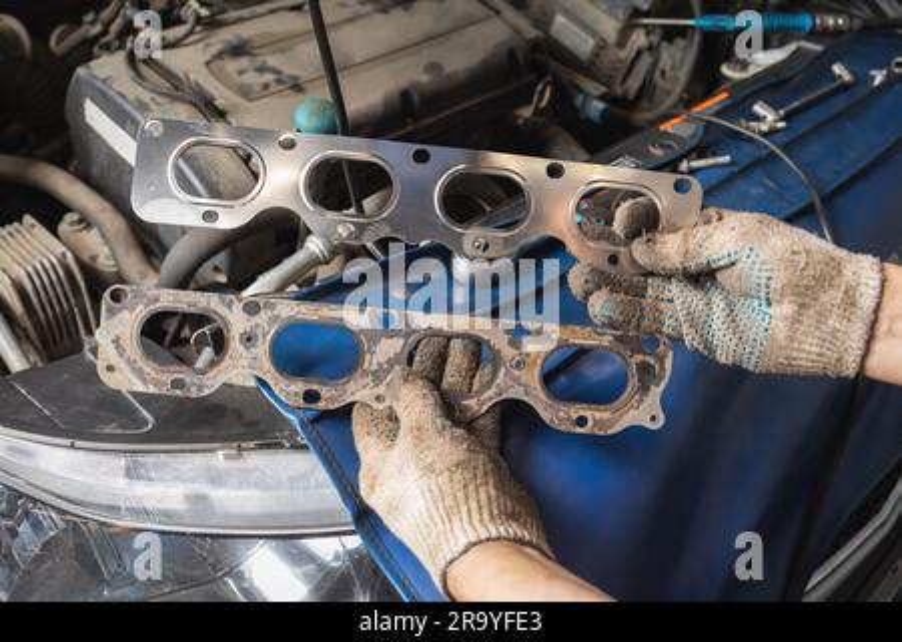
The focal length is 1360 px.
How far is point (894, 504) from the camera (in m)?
1.202
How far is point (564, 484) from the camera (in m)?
0.926
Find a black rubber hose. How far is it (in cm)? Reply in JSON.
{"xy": [211, 247], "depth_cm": 102.3}
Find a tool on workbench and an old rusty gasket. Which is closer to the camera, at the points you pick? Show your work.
Tool on workbench: pixel (798, 105), depth ≈ 117.3 cm
Old rusty gasket: pixel (373, 358), depth ≈ 90.8 cm
Compare the depths: 90.8 < 117.3
Closer to the camera: old rusty gasket
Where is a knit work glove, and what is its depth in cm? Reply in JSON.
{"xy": [746, 295], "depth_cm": 89.8}
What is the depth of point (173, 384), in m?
0.912
